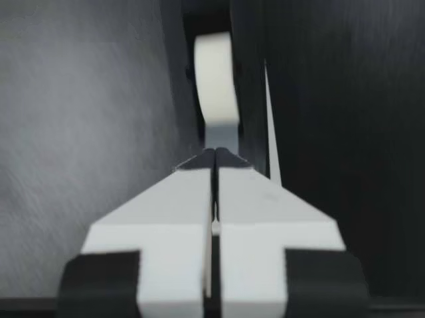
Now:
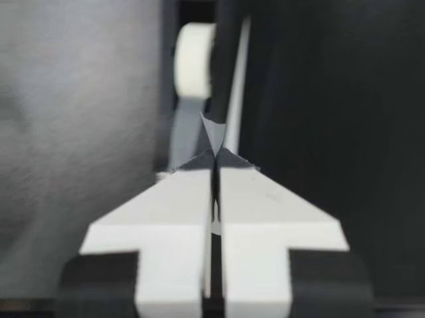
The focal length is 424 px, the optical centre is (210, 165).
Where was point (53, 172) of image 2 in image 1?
[53, 256]
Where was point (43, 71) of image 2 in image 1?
[24, 135]
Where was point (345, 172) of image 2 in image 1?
[420, 180]
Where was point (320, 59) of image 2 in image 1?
[356, 52]
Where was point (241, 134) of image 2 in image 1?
[279, 161]
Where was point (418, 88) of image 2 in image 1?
out of view
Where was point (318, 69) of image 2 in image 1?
[357, 64]
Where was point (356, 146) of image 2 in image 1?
out of view
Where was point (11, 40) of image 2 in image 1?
out of view
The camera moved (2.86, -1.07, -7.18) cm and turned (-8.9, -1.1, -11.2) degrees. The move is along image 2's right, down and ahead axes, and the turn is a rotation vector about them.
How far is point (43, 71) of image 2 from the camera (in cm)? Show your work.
Same point in image 1: (24, 135)
Lens distortion: small
Corrected for the turn = (24, 135) rotated by (8.9, 1.1, 11.2) degrees = (44, 32)
Disparity in y = 32 − 71 = -39 px
Pixels from centre = 32 − 165 = -133 px
Depth = (focal length × move down − pixels from centre × move ahead) ÷ disparity = (424 × (-1.07) − (-133) × (-7.18)) ÷ (-39) = (-453.68 − 954.94) ÷ (-39) = -1408.62 ÷ (-39) = 36.1 cm
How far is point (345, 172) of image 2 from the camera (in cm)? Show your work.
Same point in image 1: (420, 180)
Lens distortion: small
Corrected for the turn = (420, 180) rotated by (8.9, 1.1, 11.2) degrees = (429, 156)
Disparity in x = 429 − 345 = 84 px
Pixels from centre = 429 − 210 = 219 px
Depth = (focal length × move right − pixels from centre × move ahead) ÷ disparity = (424 × 2.86 − 219 × (-7.18)) ÷ 84 = (1212.64 − (-1572.42)) ÷ 84 = 2785.06 ÷ 84 = 33.2 cm
